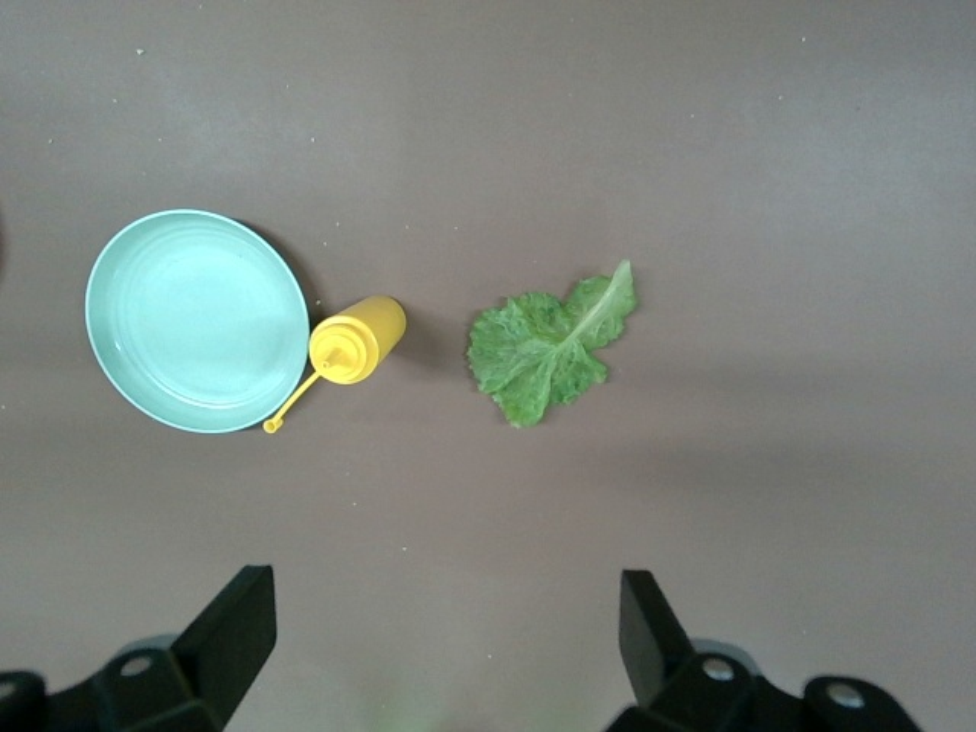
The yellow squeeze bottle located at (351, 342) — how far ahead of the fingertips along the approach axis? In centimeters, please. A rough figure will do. Looks like 23 cm.
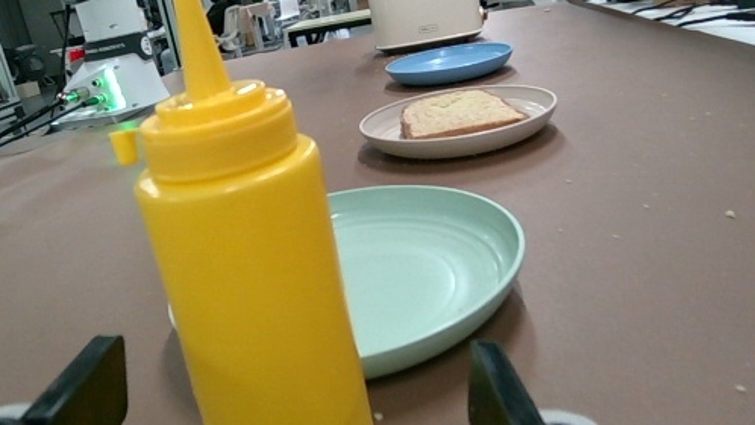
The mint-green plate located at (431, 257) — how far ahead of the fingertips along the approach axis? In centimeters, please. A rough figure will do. Looks like 19 cm.
